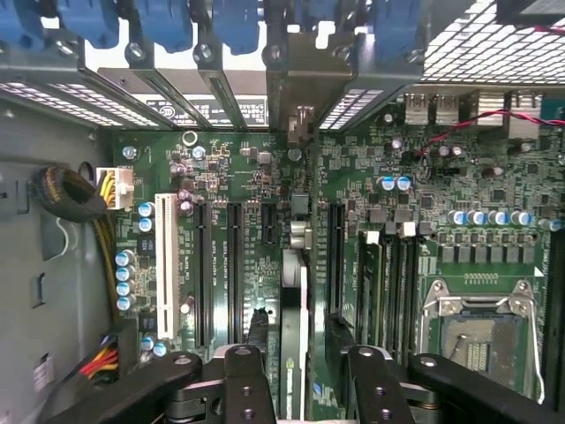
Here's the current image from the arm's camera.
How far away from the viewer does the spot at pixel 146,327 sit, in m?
0.214 metres
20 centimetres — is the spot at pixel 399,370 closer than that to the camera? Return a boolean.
true
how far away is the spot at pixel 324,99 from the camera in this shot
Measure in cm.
13.3 centimetres
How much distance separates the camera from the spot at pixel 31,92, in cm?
12.5 centimetres
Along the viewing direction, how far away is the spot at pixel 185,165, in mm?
212 millimetres
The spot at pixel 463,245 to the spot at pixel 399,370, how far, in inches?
5.8 inches
